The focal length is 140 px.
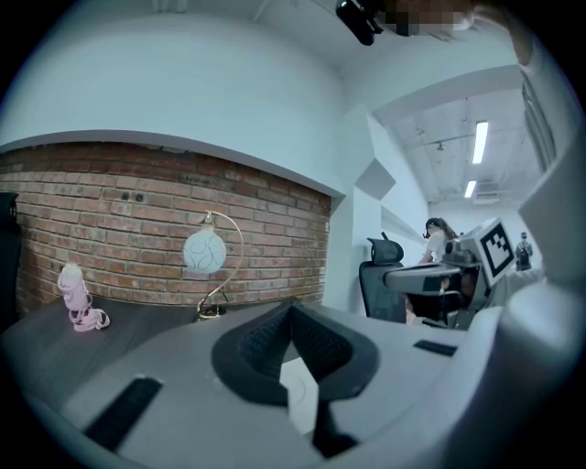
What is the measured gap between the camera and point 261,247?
0.686 metres

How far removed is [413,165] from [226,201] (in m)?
3.948

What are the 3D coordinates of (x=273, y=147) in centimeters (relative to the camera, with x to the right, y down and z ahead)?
(-8.5, -39.8, 56.8)

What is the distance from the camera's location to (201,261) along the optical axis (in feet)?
1.112

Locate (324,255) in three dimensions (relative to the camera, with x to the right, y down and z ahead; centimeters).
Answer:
(22.5, 14.2, 93.0)

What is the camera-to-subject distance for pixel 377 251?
708mm

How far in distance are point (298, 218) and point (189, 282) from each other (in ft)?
2.125

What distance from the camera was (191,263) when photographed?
13.16 inches

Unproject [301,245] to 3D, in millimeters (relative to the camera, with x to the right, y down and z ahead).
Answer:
(59, 68, 823)

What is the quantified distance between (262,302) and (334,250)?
1.821ft

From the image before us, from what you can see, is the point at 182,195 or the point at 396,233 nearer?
the point at 182,195

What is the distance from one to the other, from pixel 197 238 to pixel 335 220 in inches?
31.79

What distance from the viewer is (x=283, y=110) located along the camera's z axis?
0.596 meters

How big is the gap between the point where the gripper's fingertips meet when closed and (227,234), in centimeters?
57.5

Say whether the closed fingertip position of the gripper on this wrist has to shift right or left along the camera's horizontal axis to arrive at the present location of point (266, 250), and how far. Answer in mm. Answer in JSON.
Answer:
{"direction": "left", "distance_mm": 137}

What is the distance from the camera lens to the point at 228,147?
460mm

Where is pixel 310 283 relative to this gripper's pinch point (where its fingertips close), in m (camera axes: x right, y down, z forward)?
(0.115, 0.265, 0.753)

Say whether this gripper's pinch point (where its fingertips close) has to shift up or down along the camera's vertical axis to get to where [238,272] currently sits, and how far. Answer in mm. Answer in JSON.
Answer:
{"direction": "down", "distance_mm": 127}

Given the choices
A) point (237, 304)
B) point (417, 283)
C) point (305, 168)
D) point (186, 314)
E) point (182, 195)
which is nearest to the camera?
point (417, 283)

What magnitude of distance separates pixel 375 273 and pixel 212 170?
3.302 ft

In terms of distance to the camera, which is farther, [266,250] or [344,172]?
[344,172]

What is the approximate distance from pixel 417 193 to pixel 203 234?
12.277 ft

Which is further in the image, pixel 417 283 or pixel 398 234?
pixel 398 234

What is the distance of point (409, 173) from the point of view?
6.912 feet

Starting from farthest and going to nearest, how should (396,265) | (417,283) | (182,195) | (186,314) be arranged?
(396,265) > (182,195) > (186,314) > (417,283)

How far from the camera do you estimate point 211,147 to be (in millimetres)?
448

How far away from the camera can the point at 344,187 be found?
853 millimetres
